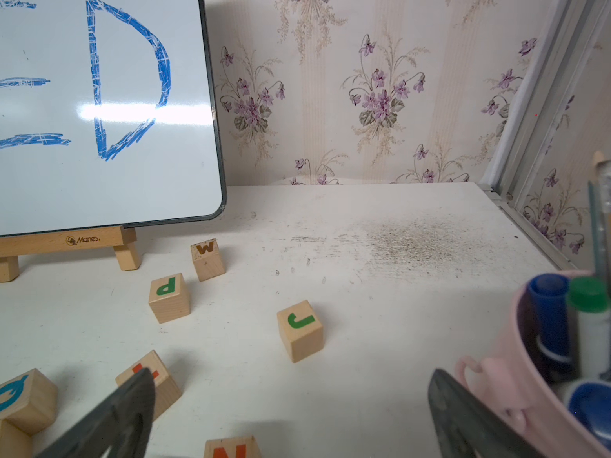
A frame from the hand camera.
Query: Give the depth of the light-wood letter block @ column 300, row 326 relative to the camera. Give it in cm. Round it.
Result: 21 cm
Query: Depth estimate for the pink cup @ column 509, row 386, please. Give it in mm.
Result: 99 mm
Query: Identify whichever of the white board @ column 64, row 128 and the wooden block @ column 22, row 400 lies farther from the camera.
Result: the white board
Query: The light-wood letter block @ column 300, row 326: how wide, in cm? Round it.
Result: 3 cm
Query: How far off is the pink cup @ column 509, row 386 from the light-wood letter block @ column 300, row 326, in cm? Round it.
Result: 14 cm
